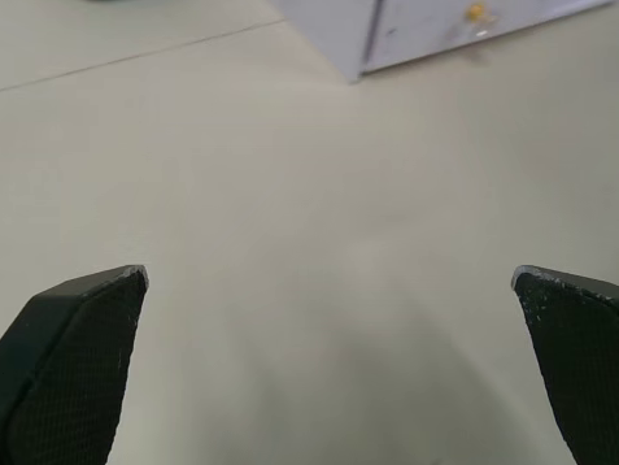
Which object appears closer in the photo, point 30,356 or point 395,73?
point 30,356

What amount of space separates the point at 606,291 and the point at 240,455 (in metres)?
0.127

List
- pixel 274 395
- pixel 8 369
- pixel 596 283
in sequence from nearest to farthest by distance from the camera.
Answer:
pixel 8 369, pixel 596 283, pixel 274 395

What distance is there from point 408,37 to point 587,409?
27.9 cm

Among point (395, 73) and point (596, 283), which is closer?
point (596, 283)

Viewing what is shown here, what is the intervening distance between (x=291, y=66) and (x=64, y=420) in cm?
31.2

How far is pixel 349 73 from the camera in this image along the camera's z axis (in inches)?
13.04

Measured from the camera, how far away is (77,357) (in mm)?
67

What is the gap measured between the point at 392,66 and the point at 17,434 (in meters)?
0.342

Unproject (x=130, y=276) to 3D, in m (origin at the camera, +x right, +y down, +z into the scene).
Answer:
(-0.032, 0.008, 0.091)

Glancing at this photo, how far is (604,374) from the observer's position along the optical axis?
76 millimetres

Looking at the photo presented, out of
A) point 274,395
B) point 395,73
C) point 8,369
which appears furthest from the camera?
point 395,73

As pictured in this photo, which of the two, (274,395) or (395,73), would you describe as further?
(395,73)

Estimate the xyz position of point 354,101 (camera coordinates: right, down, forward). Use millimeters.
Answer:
(28, -83, 328)

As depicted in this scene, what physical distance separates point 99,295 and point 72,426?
20 mm

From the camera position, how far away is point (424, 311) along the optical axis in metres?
0.221

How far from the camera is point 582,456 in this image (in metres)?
0.080

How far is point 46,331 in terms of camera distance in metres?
0.064

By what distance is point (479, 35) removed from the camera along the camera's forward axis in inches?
14.06

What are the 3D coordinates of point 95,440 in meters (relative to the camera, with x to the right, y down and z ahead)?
(-0.031, 0.031, 0.072)

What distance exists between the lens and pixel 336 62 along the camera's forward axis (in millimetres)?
338

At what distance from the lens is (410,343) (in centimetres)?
20.9

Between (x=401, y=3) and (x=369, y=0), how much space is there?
20 millimetres
